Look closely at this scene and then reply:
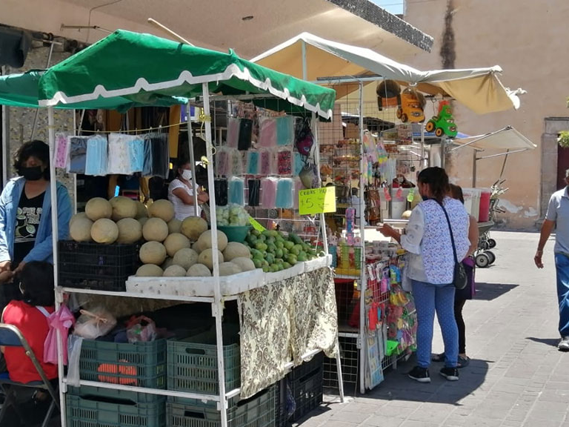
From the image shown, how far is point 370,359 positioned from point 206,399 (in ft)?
6.40

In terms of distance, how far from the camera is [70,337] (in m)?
4.47

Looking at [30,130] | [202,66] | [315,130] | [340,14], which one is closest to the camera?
[202,66]

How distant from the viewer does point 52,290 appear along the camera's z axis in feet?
15.2

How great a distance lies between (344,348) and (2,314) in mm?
2612

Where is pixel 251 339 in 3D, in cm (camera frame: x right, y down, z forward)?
(-19, 75, 424)

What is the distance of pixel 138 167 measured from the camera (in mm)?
4378

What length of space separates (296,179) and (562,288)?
3296 millimetres

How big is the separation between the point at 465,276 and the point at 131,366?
2.87 meters

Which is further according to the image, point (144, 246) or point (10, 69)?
point (10, 69)

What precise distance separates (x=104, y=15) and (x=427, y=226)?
3.73 metres

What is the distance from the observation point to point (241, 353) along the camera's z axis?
13.6 feet

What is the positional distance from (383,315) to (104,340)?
8.15ft

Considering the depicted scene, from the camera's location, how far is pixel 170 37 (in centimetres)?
805

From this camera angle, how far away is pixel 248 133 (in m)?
5.21

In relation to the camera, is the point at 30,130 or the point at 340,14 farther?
the point at 340,14

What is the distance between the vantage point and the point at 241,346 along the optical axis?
4.14 meters

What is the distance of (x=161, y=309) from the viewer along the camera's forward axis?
5.29 meters

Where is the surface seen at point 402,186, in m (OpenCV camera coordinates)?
(1.30, -0.30, 7.81)

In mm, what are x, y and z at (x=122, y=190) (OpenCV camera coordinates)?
(-1569, -226, 7013)

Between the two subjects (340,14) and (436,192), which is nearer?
(436,192)

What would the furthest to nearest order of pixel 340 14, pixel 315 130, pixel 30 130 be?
pixel 340 14 → pixel 30 130 → pixel 315 130

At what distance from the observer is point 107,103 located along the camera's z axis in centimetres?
492
